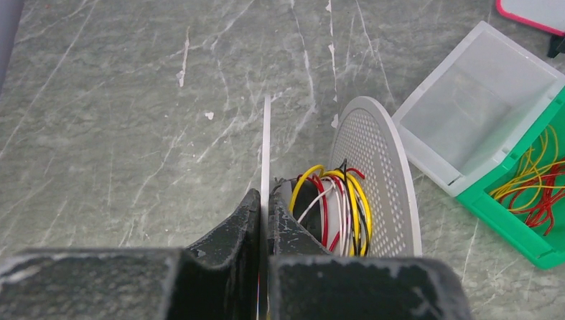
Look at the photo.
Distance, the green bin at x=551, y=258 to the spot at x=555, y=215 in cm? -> 7.3
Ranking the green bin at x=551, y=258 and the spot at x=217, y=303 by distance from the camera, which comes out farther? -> green bin at x=551, y=258
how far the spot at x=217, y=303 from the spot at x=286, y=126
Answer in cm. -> 39.0
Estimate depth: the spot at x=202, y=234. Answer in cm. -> 39.8
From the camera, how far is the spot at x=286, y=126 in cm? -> 43.5
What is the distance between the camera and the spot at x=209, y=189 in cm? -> 41.4
